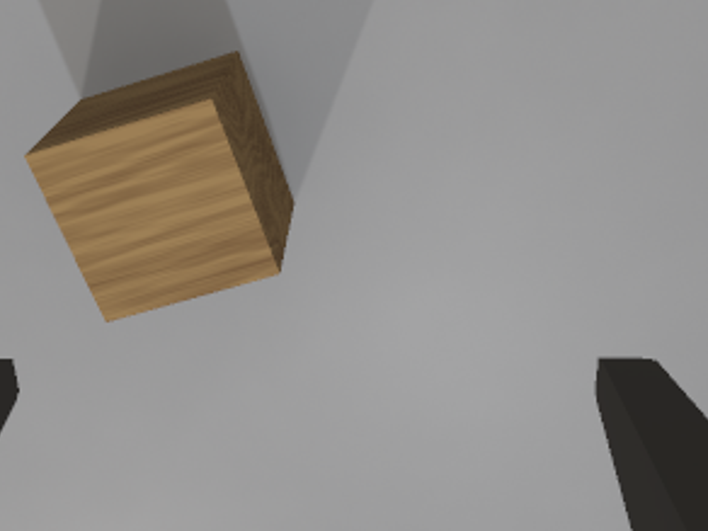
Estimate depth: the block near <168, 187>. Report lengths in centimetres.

16.9 cm

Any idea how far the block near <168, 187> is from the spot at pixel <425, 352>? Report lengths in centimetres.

8.2 cm

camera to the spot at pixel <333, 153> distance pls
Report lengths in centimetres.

20.2 cm

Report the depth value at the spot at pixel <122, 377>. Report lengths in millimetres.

228 mm

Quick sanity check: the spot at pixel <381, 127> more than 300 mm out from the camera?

no

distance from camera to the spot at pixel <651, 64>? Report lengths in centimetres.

19.2 cm

